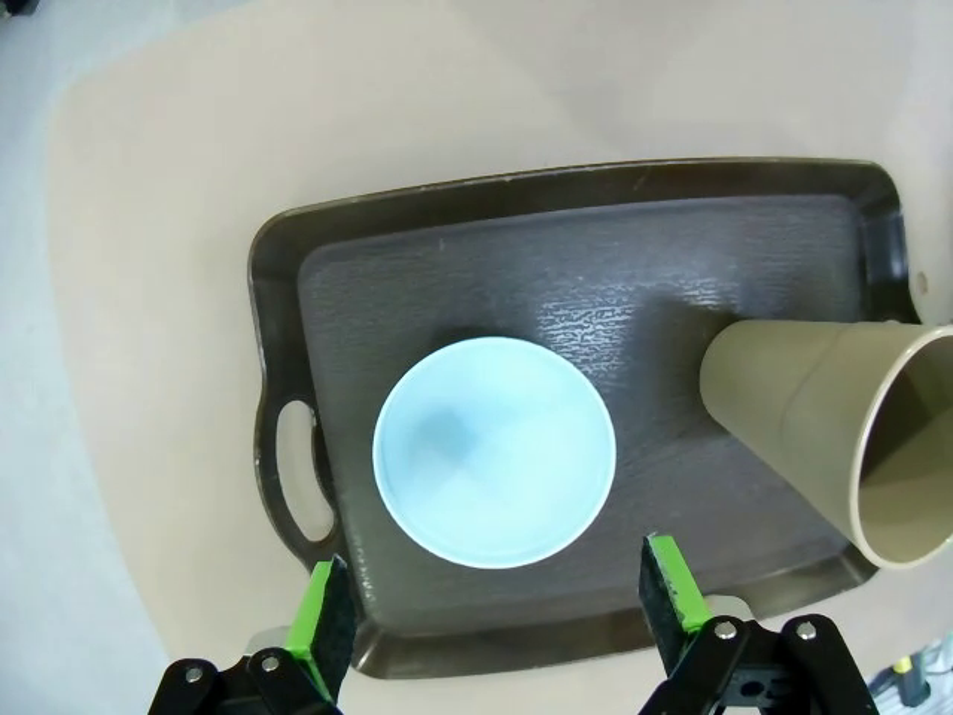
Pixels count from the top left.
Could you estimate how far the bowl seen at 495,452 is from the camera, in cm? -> around 28.4 cm
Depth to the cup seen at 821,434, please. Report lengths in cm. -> around 15.8 cm
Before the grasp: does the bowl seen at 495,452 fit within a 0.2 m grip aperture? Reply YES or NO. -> YES
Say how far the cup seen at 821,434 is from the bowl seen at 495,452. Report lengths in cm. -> around 16.7 cm
